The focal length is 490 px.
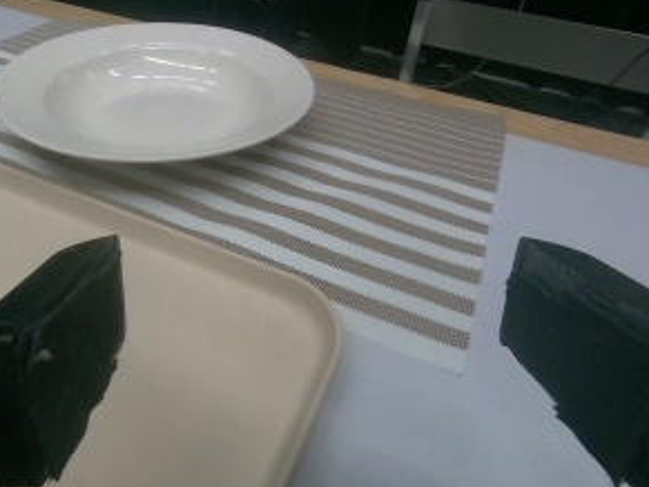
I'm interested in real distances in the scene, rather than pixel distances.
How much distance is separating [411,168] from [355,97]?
108 mm

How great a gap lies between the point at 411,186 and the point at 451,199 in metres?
0.03

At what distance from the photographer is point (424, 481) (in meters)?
0.18

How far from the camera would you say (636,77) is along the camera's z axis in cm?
147.5

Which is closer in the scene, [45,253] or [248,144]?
[45,253]

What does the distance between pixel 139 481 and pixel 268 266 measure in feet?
0.35

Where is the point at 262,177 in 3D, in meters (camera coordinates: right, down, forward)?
(-0.040, -0.042, 0.307)

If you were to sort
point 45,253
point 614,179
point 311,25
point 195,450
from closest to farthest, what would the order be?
point 195,450, point 45,253, point 614,179, point 311,25

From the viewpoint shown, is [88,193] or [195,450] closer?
[195,450]

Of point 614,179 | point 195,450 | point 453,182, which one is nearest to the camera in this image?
point 195,450

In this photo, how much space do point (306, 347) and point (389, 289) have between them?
0.192 ft

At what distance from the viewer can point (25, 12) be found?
1.706 feet

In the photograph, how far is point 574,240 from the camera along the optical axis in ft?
0.99

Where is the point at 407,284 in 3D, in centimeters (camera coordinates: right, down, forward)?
(4.1, 2.1, 25.4)

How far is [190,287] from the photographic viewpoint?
228 mm

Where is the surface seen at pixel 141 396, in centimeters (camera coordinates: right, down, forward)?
(-7.2, 6.0, 18.4)

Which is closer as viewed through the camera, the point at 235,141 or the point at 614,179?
the point at 235,141

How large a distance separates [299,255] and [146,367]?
99mm

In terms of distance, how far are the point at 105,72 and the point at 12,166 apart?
0.12m

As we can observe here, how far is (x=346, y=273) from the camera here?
254 millimetres

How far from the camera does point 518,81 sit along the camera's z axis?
2051mm

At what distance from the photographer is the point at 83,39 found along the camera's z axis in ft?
1.17

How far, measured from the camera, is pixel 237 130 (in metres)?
0.32
